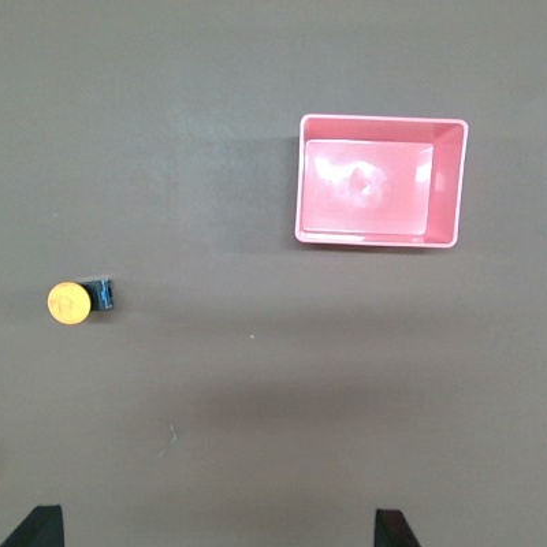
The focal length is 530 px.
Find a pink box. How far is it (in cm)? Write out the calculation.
Position in the image: (446, 183)
Edges: (298, 177), (461, 185)
Size in pixels = √((461 − 298)² + (185 − 177)²) = 163 px
True size ≈ 15.0 cm
Depth = focal length × true size ÷ size in pixels = 530 × 15.0 ÷ 163 = 48.8 cm
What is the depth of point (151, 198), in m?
0.536
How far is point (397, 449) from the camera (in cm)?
58.3
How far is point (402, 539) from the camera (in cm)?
13.0
